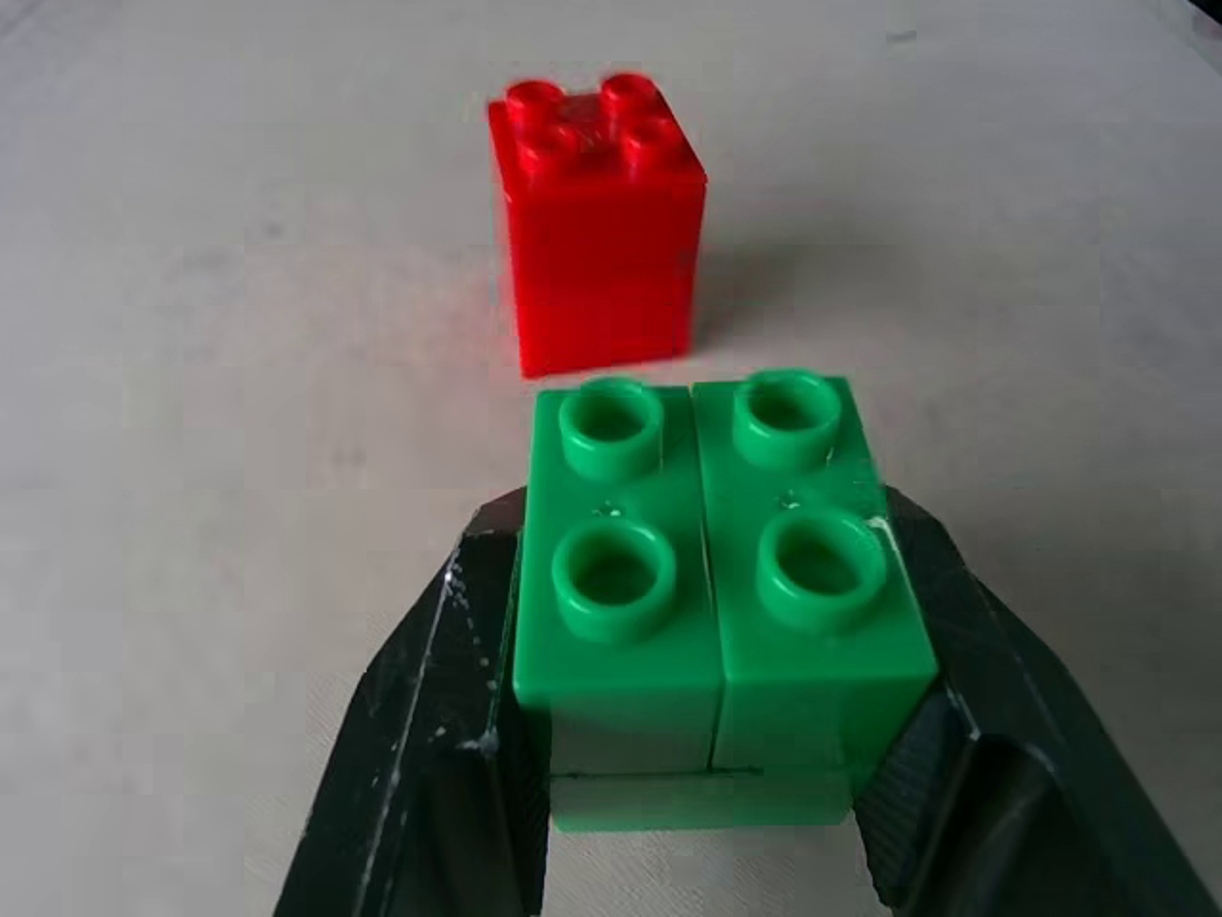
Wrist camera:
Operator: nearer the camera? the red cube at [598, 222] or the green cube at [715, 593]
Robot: Closer: the green cube
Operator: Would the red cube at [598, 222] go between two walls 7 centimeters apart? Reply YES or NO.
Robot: YES
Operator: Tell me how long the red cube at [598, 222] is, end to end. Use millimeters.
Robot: I'd put the red cube at [598, 222] at 48 millimeters.
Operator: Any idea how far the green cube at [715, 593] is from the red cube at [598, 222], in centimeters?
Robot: 7.5 centimeters
